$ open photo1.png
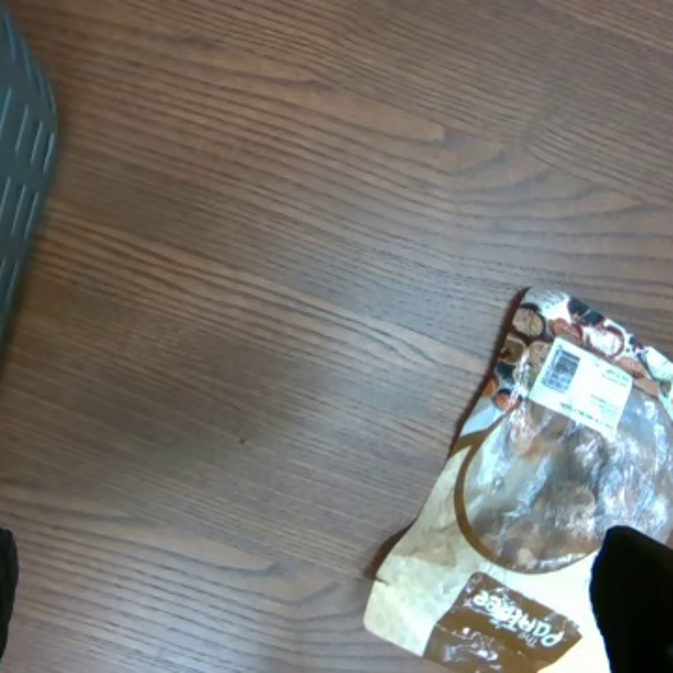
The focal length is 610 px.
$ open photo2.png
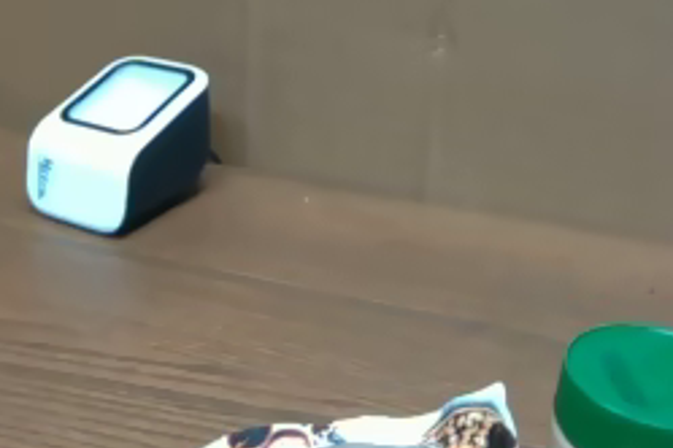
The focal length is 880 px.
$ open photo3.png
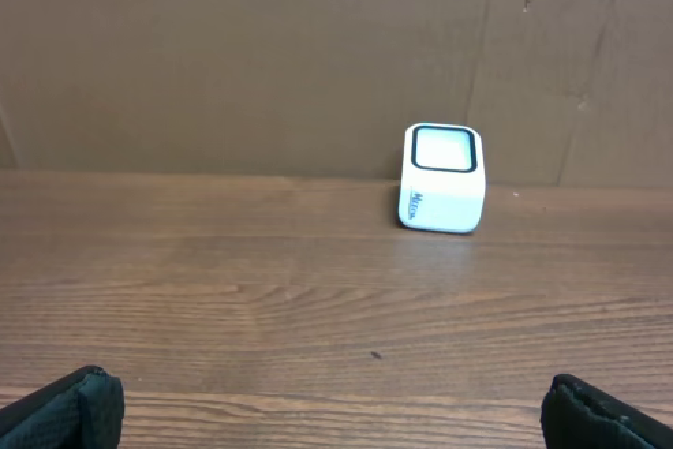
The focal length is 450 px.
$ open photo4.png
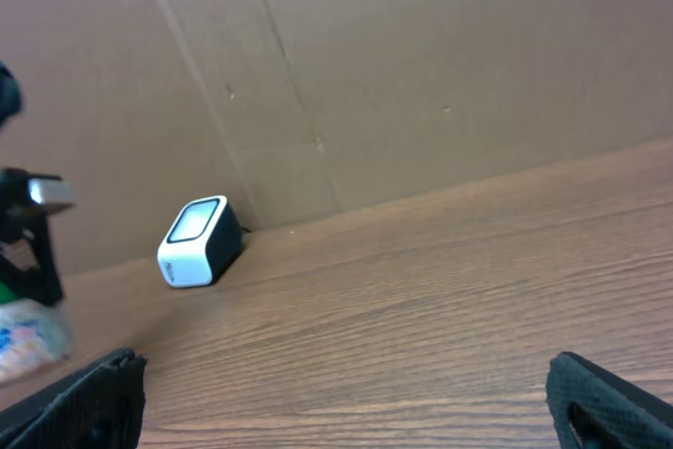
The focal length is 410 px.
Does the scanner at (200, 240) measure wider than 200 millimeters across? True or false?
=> false
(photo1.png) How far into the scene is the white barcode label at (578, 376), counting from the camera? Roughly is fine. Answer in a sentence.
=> The depth is 347 millimeters.
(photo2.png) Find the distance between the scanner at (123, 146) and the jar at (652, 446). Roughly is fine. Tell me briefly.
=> Close to 384 millimeters.
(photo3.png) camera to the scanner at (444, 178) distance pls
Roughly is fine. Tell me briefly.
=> Around 480 millimeters.
